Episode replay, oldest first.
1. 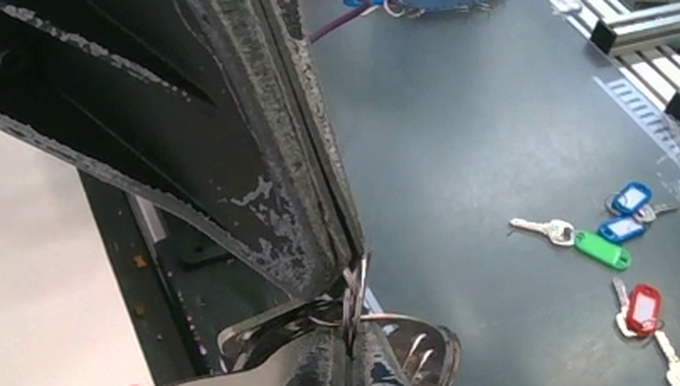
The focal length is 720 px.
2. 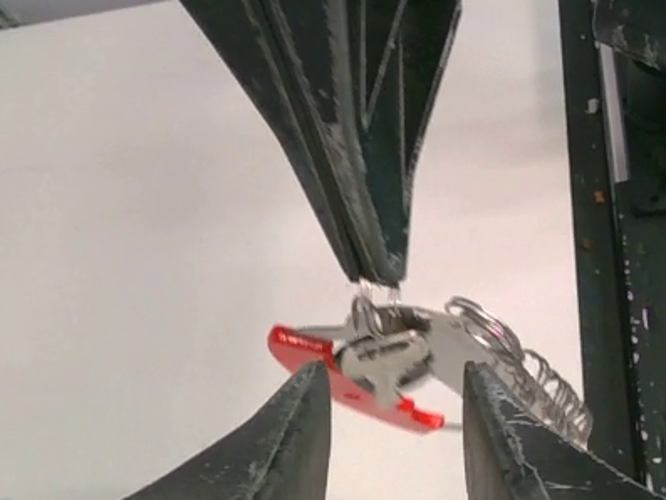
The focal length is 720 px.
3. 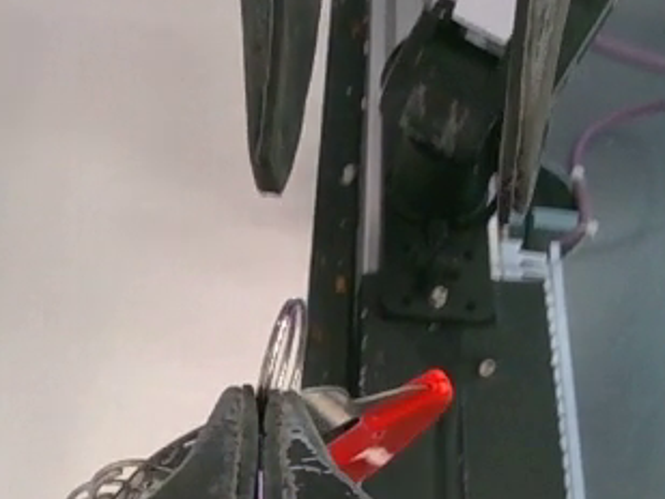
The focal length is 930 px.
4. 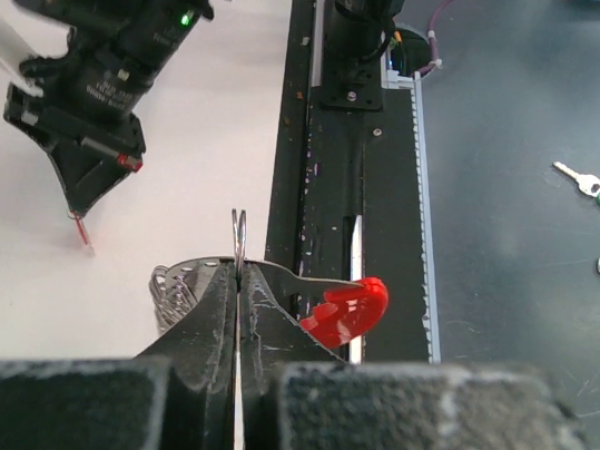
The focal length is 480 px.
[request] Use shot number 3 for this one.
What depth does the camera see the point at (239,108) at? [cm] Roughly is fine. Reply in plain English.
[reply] The depth is 67 centimeters.
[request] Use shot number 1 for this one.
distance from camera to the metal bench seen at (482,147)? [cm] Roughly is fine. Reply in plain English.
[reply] It's 64 centimeters away.
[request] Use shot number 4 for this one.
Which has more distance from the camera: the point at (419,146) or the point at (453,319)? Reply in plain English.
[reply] I think the point at (419,146).
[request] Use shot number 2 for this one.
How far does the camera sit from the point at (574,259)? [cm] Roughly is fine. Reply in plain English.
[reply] Maybe 52 centimeters.
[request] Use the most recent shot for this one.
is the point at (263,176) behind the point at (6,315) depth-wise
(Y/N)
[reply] Y
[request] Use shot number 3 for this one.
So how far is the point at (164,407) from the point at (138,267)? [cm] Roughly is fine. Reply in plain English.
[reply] Roughly 10 centimeters in a straight line.
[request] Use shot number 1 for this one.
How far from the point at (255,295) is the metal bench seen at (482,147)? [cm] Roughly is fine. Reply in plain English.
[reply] 25 centimeters
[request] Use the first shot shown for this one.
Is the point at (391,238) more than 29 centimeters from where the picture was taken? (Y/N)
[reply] Y
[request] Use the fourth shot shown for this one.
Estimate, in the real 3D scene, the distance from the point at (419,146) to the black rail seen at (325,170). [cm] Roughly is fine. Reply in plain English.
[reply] It comes to 11 centimeters.
